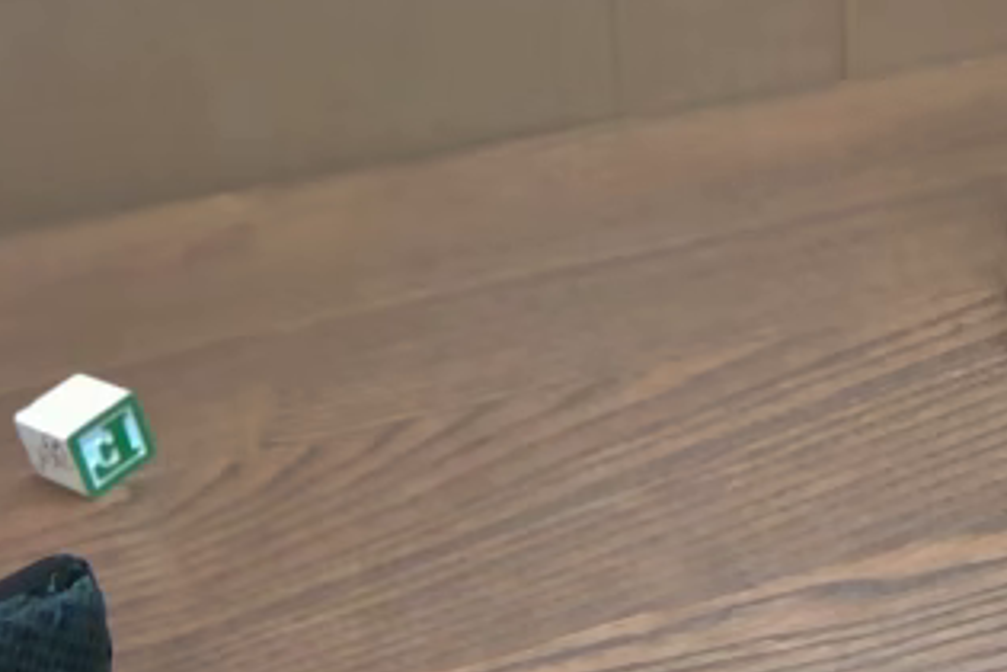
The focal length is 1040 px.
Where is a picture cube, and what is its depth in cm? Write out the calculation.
Pixel: (87, 436)
Endpoints: (35, 468), (136, 401)
Apparent size = sqrt((136 - 35)**2 + (468 - 401)**2) = 121 px
Physical size ~ 4.1 cm
Distance = focal length * physical size / apparent size = 1040 * 4.1 / 121 = 35.2 cm
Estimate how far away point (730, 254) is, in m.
0.482
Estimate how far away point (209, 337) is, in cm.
45.9
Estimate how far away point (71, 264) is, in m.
0.528
